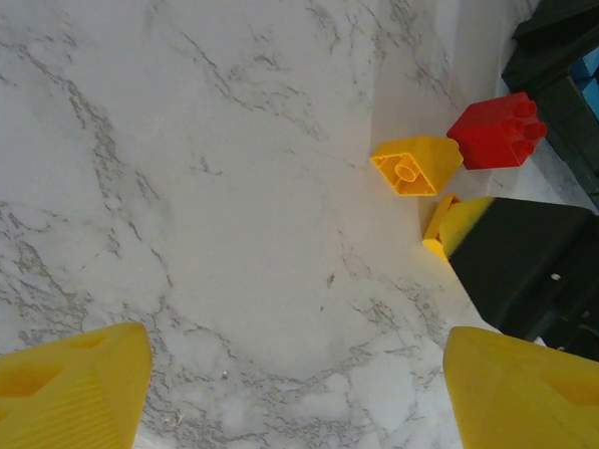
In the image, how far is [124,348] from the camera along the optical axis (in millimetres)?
82

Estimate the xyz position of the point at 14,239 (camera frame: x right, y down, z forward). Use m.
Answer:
(-0.110, 0.006, 0.148)

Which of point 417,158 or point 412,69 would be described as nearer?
point 417,158

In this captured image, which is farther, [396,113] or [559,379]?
[396,113]

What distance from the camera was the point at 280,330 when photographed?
20.6cm

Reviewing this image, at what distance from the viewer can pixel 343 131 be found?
0.218m

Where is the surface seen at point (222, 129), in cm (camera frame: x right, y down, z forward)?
(-3.6, -4.5, 18.5)

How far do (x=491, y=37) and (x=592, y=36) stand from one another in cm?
6.2

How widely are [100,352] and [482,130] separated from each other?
0.232 meters

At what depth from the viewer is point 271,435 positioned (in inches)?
8.16

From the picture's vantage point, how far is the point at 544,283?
160 mm

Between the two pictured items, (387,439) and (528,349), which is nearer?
(528,349)

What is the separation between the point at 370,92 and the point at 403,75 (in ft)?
0.093

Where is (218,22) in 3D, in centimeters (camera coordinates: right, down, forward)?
(-3.8, -9.4, 18.1)

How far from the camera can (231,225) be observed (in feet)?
0.623

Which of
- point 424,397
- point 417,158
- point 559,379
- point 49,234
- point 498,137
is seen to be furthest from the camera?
point 424,397

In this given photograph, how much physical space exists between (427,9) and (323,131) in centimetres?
11.1

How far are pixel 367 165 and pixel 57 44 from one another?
0.159 meters

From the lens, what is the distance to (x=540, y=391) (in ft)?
0.210

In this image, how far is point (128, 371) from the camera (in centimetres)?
8.4

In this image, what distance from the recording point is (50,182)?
15.3 cm

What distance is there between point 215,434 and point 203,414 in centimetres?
1.3

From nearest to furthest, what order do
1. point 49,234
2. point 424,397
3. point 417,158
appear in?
1. point 49,234
2. point 417,158
3. point 424,397
